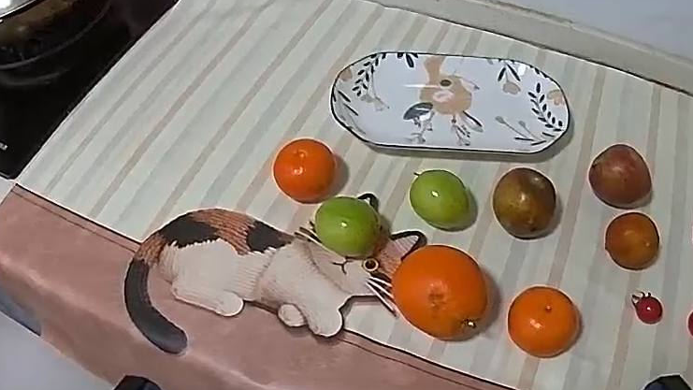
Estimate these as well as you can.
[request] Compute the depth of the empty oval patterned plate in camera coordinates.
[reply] The empty oval patterned plate sits about 63.5 cm away.
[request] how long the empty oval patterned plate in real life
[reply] About 27.9 cm, I think.
